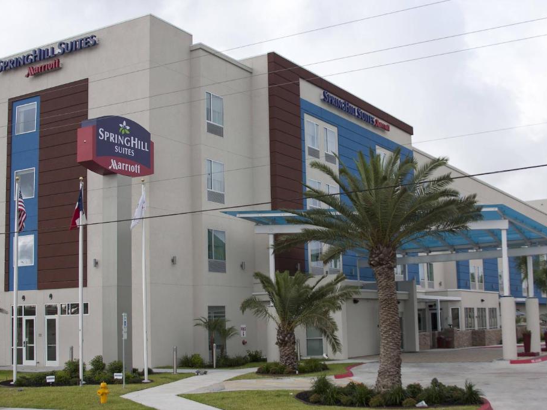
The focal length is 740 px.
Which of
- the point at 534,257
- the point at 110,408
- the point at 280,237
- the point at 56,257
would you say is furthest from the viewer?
the point at 534,257

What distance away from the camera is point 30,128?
3984 centimetres

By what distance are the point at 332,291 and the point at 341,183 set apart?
8552 millimetres

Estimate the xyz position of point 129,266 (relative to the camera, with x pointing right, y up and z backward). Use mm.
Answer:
(-6411, -2764, -33168)

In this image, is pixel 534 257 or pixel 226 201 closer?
pixel 226 201

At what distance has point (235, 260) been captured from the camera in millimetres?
39287

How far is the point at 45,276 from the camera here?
123ft

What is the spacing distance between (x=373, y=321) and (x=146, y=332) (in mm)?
17146

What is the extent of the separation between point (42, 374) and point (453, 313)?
111ft

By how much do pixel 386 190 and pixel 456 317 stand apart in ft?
112

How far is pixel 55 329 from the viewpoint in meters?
36.9

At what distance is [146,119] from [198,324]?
10.2 metres

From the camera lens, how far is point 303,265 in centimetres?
4188

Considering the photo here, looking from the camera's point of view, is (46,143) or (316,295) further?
(46,143)

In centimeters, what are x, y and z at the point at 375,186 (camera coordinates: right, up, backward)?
(307, 54, -2220)

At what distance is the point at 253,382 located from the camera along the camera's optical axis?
26.1 m

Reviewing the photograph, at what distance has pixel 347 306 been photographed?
3876cm

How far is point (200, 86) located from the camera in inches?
1505

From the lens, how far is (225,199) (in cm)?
3911

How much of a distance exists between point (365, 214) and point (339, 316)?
1574cm

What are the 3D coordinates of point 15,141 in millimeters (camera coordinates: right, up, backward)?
(-13999, 3427, -40446)

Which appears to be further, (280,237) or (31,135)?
(31,135)

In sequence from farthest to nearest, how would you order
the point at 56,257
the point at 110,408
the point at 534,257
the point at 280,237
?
the point at 534,257, the point at 56,257, the point at 280,237, the point at 110,408
